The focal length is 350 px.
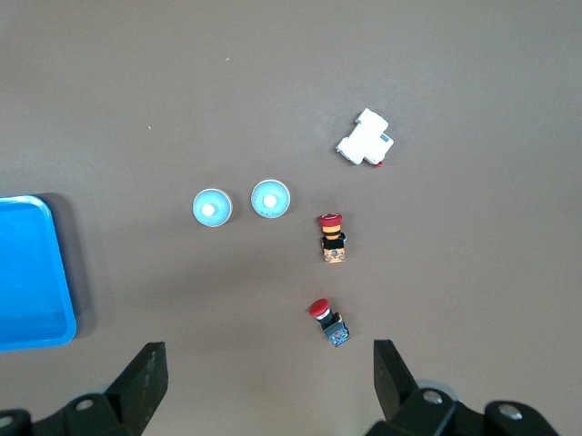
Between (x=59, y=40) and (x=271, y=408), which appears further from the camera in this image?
(x=271, y=408)

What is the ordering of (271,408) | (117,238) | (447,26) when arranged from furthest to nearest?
(271,408)
(117,238)
(447,26)

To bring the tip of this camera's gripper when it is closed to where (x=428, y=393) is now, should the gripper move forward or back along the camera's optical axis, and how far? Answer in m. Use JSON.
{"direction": "back", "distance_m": 0.059}

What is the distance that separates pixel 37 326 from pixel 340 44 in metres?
0.712

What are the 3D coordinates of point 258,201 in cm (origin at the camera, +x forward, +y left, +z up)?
(55.5, 5.4, 2.9)

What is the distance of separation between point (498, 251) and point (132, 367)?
62.4 cm

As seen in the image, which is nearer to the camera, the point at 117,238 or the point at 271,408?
the point at 117,238

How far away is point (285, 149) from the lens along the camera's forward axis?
22.61 inches

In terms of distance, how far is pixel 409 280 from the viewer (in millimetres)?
607

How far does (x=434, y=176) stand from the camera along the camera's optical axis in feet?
1.895

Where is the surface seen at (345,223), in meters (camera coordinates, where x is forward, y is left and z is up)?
(0.593, -0.087, -0.008)

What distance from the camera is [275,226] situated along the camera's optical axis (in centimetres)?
59.6

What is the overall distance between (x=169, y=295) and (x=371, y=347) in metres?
0.371

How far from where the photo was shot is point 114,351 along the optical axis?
637mm

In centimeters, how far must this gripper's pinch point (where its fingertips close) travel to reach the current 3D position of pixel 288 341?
49.2

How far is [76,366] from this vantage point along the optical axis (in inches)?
25.30

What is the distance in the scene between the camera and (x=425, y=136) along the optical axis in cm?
56.7

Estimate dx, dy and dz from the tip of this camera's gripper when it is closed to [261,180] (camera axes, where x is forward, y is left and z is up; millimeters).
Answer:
(420, 42, 125)

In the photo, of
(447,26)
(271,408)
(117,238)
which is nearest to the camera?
(447,26)

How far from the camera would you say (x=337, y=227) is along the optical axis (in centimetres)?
56.7

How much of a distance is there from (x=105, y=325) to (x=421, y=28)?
73.1 cm

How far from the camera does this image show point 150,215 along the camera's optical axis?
595mm

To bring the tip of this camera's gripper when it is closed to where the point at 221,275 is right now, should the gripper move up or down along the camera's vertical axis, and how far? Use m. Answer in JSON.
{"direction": "down", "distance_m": 0.038}

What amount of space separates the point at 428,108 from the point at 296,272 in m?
0.346

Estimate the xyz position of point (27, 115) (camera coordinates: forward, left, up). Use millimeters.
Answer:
(570, 434, 170)

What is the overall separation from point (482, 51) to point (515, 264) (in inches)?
14.02
